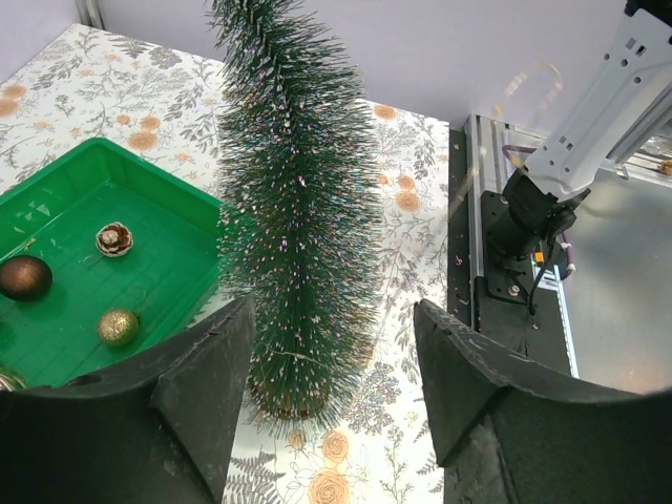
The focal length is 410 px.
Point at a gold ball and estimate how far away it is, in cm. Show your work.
Location: (119, 327)
Endpoints: (118, 309), (118, 348)
Span in pixels = 348 - 309 = 39 px
Physical span: about 3.9 cm
Distance from the camera = focal length * physical span / span in pixels = 410 * 3.9 / 39 = 41.0 cm
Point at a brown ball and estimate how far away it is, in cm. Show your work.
Location: (23, 277)
Endpoints: (26, 255), (26, 300)
Span in pixels = 300 - 255 = 45 px
Physical span: about 4.6 cm
Distance from the camera = focal length * physical span / span in pixels = 410 * 4.6 / 45 = 41.9 cm
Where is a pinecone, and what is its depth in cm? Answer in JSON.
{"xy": [113, 237], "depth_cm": 45.6}
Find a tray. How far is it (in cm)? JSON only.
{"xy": [63, 316], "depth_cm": 43.1}
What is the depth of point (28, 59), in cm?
65.1
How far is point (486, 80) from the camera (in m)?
0.732
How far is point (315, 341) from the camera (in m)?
0.266
